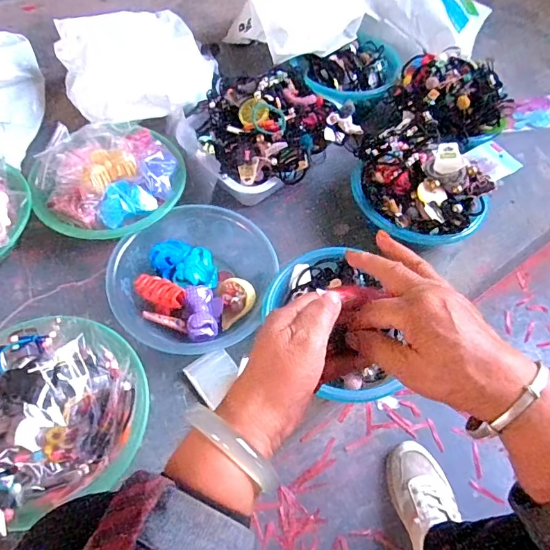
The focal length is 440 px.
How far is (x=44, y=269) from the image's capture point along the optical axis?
2.258 ft

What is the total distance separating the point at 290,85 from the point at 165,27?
0.32 m

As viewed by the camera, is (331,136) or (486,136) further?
(486,136)

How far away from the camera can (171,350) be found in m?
0.60

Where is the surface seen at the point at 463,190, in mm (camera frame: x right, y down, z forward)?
(304, -136, 706)

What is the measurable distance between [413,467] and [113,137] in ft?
2.40

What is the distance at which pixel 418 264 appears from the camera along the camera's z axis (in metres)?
0.33

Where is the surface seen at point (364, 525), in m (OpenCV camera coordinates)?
(0.146, 0.409, 0.712)

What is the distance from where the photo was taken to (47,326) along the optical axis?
55.6 cm

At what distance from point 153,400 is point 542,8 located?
161.8 cm

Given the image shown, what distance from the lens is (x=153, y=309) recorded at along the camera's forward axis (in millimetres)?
659

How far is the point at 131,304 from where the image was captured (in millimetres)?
633

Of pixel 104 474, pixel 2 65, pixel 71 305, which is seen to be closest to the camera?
pixel 104 474

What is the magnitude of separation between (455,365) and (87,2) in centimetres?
122.6

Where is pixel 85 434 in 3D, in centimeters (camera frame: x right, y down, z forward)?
(-21.1, 17.8, 48.7)

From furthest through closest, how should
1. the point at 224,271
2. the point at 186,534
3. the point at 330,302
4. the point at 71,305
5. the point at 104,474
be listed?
1. the point at 224,271
2. the point at 71,305
3. the point at 104,474
4. the point at 330,302
5. the point at 186,534

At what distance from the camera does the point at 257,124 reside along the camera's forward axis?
2.327ft

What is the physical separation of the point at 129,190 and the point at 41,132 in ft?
1.00

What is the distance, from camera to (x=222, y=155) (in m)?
0.71

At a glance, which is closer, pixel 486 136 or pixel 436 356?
pixel 436 356

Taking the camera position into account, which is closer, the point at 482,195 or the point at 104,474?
the point at 104,474

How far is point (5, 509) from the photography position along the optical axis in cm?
45.7

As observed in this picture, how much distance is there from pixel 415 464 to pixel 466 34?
3.029 feet
